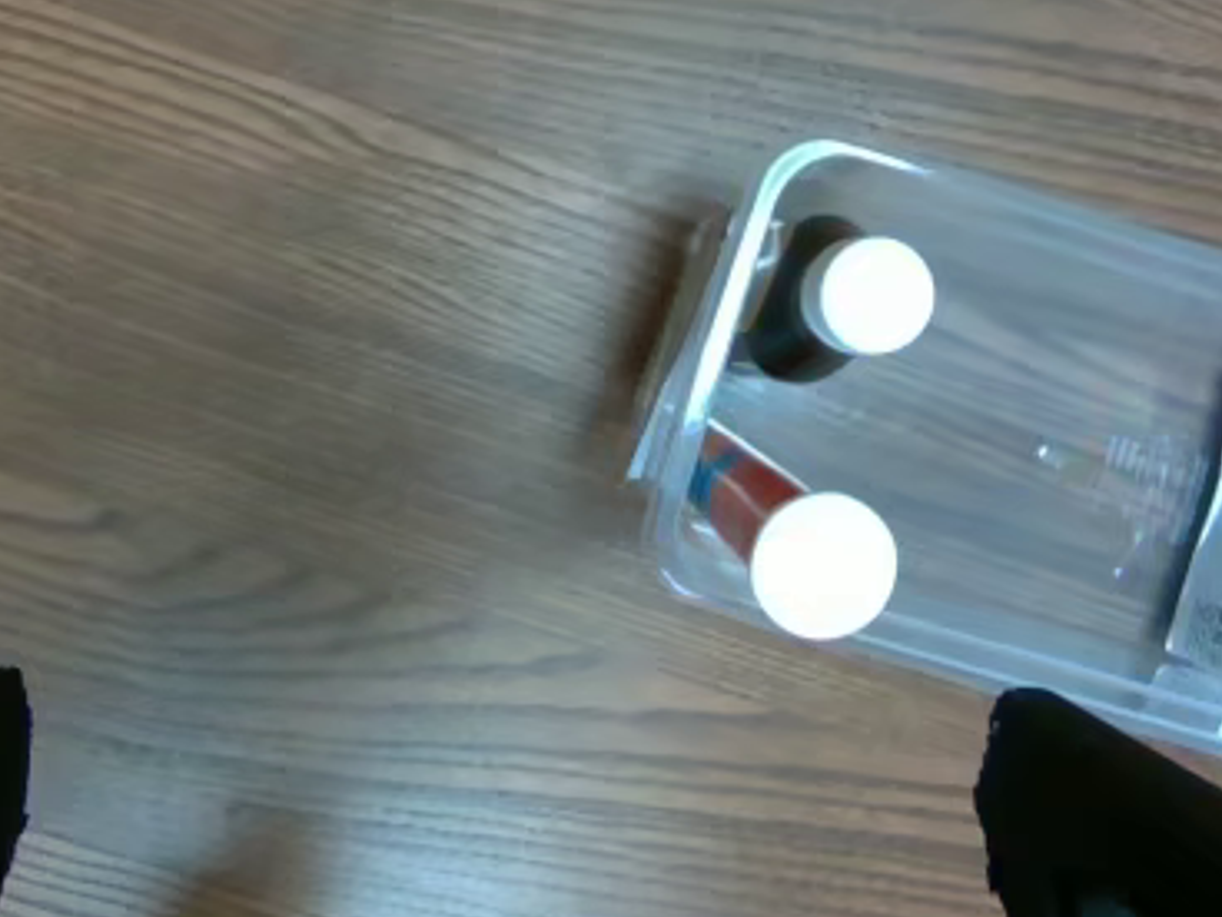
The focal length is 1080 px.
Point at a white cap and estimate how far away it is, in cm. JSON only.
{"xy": [825, 546], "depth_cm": 24.9}
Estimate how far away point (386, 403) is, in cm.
38.3
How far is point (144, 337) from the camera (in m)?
0.377
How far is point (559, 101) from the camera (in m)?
0.381
